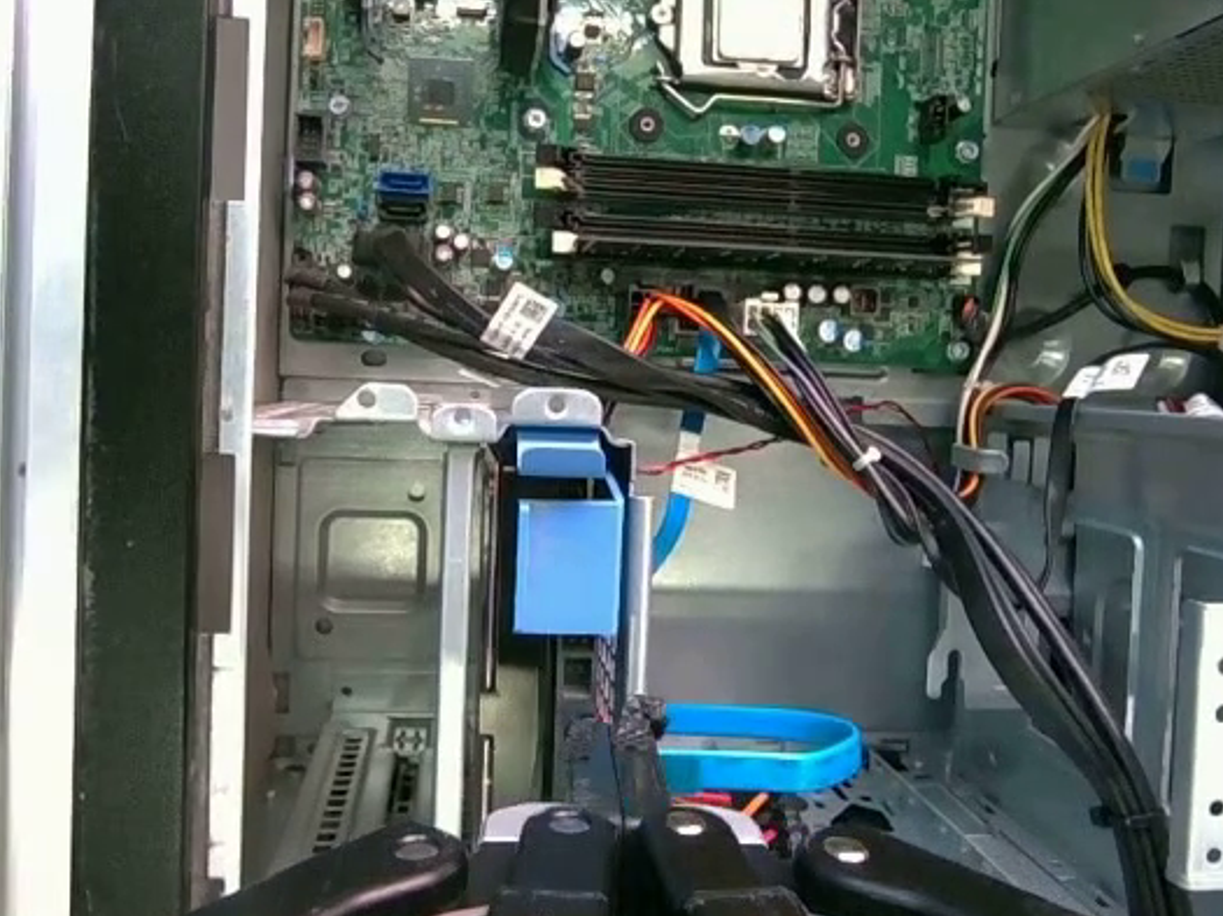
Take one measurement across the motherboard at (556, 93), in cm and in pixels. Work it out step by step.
True size ≈ 24.4 cm
Opposite edges: (296, 90), (983, 99)
Apparent size = √((983 − 296)² + (99 − 90)²) = 687 px
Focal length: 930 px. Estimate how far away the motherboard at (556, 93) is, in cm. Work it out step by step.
Distance = focal length × true size / apparent size = 930 × 24.4 / 687 = 33.0 cm
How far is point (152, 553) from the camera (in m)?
0.155
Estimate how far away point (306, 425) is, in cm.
17.9
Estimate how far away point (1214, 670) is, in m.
0.189
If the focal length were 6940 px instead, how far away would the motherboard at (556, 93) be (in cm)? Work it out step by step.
Distance = focal length × true size / apparent size = 6940 × 24.4 / 687 = 246.5 cm
